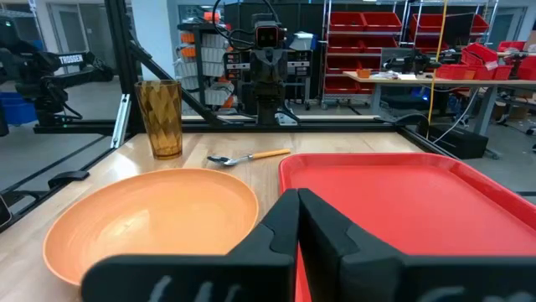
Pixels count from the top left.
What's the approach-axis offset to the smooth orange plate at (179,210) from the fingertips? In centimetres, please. about 24.4 cm
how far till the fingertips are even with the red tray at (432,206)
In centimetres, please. about 25.5 cm
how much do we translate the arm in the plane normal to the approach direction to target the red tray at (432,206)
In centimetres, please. right by 23.6 cm, down by 16.4 cm
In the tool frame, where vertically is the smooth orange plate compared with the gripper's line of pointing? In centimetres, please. down by 16.5 cm
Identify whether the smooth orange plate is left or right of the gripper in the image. left
